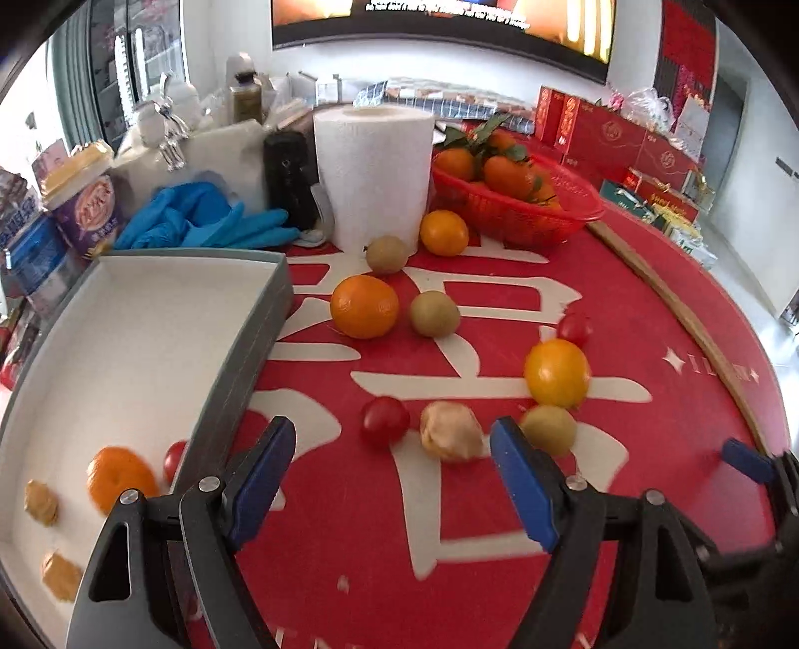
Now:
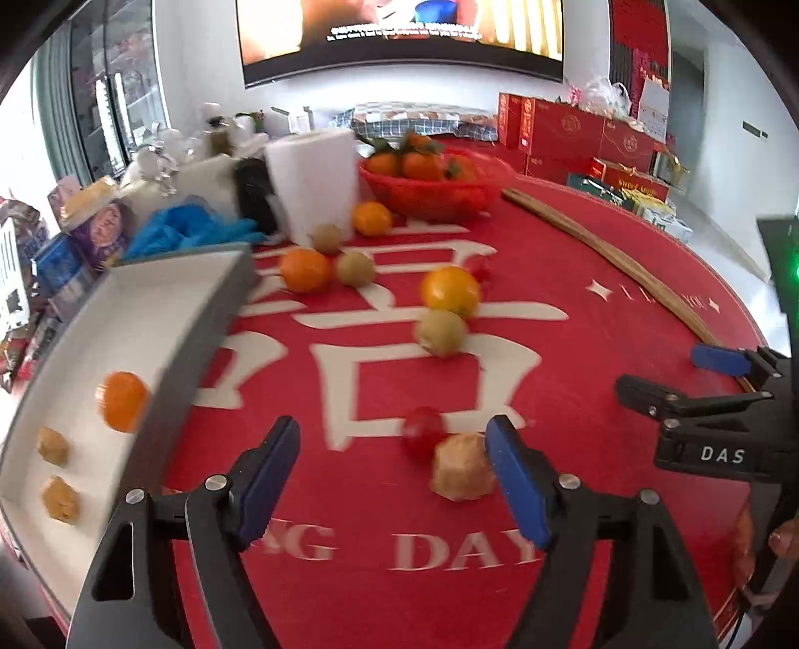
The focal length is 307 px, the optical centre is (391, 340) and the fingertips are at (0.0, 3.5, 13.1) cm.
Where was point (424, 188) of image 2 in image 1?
[513, 208]
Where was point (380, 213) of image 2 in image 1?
[458, 229]
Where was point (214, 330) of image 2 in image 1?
[244, 383]
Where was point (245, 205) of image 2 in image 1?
[276, 191]
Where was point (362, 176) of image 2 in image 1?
[434, 175]
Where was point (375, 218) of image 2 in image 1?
[452, 235]
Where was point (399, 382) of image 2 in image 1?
[494, 491]
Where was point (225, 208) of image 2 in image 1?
[250, 193]
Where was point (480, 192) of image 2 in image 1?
[572, 224]
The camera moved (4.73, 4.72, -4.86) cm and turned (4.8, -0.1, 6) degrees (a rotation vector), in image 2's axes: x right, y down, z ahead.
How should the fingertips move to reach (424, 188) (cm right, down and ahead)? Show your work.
Same point in image 1: (513, 208)
Lens distortion: too large to triangulate
Depth by eye ≈ 23.1 cm
Right of the camera ≈ 2.7 cm
Down from the camera ≈ -12.6 cm
Offset = (right, down, depth) − fingertips = (2.7, -12.6, 23.1) − (0.0, 3.5, 13.1) = (2.7, -16.1, 10.0) cm
Between the fingers? no
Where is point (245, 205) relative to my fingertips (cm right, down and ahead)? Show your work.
Same point in image 1: (276, 191)
Lens distortion: too large to triangulate
Depth by eye ≈ 25.8 cm
Right of the camera ≈ -14.4 cm
Down from the camera ≈ -13.3 cm
Offset = (right, down, depth) − fingertips = (-14.4, -13.3, 25.8) − (0.0, 3.5, 13.1) = (-14.4, -16.8, 12.7) cm
Between the fingers? no
